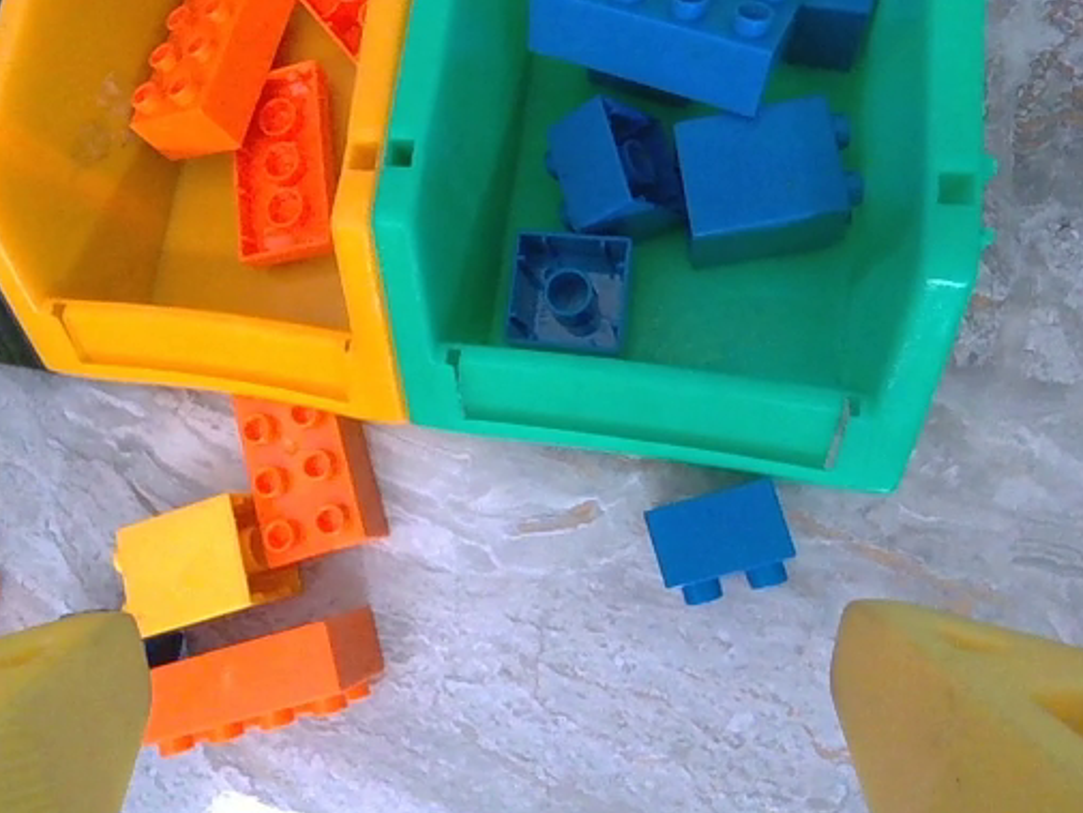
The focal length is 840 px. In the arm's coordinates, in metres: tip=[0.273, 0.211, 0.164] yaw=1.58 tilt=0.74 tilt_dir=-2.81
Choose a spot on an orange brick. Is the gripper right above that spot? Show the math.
Orange brick: pixel (314, 485)
Going straight down, the gripper lands at: (640, 583)
Error right in the image ≈ -0.089 m
Error up in the image ≈ 0.029 m
Image right, in the arm's axes = (cos(yaw), sin(yaw)) = (cos(1.58), sin(1.58)) = (-0.009, 1.000)
Image up, in the arm's axes = (-sin(yaw), cos(yaw)) = (-1.000, -0.009)
Move = error right * image right + error up * image up = -0.089 * (-0.009, 1.000) + 0.029 * (-1.000, -0.009) = (-0.028, -0.089) m
New position = tip + move = (0.273, 0.211) + (-0.028, -0.089) = (0.245, 0.122) m
Distance to move = sqrt((-0.028)^2 + (-0.089)^2) = 0.093 m
Lined up (within 0.02 m)? 0.093 >= 0.02, so no
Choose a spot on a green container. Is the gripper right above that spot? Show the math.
Green container: pixel (867, 314)
Going straight down, the gripper lands at: (640, 583)
Error right in the image ≈ 0.061 m
Error up in the image ≈ 0.062 m
Image right, in the arm's axes = (cos(yaw), sin(yaw)) = (cos(1.58), sin(1.58)) = (-0.009, 1.000)
Image up, in the arm's axes = (-sin(yaw), cos(yaw)) = (-1.000, -0.009)
Move = error right * image right + error up * image up = 0.061 * (-0.009, 1.000) + 0.062 * (-1.000, -0.009) = (-0.063, 0.060) m
New position = tip + move = (0.273, 0.211) + (-0.063, 0.060) = (0.210, 0.271) m
Distance to move = sqrt((-0.063)^2 + 0.060^2) = 0.087 m
Lined up (within 0.02 m)? 0.087 >= 0.02, so no
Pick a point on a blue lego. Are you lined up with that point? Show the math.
Blue lego: pixel (708, 535)
Going straight down, the gripper lands at: (640, 583)
Error right in the image ≈ 0.020 m
Error up in the image ≈ 0.013 m
Image right, in the arm's axes = (cos(yaw), sin(yaw)) = (cos(1.58), sin(1.58)) = (-0.009, 1.000)
Image up, in the arm's axes = (-sin(yaw), cos(yaw)) = (-1.000, -0.009)
Move = error right * image right + error up * image up = 0.020 * (-0.009, 1.000) + 0.013 * (-1.000, -0.009) = (-0.013, 0.020) m
New position = tip + move = (0.273, 0.211) + (-0.013, 0.020) = (0.260, 0.231) m
Distance to move = sqrt((-0.013)^2 + 0.020^2) = 0.024 m
Lined up (within 0.02 m)? 0.024 >= 0.02, so no
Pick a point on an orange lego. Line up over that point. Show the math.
Orange lego: pixel (194, 106)
Going straight down, the gripper lands at: (640, 583)
Error right in the image ≈ -0.118 m
Error up in the image ≈ 0.141 m
Image right, in the arm's axes = (cos(yaw), sin(yaw)) = (cos(1.58), sin(1.58)) = (-0.009, 1.000)
Image up, in the arm's axes = (-sin(yaw), cos(yaw)) = (-1.000, -0.009)
Move = error right * image right + error up * image up = -0.118 * (-0.009, 1.000) + 0.141 * (-1.000, -0.009) = (-0.140, -0.119) m
New position = tip + move = (0.273, 0.211) + (-0.140, -0.119) = (0.133, 0.092) m
Distance to move = sqrt((-0.140)^2 + (-0.119)^2) = 0.184 m
Lined up to begin with (within 0.02 m)? 0.184 >= 0.02, so no
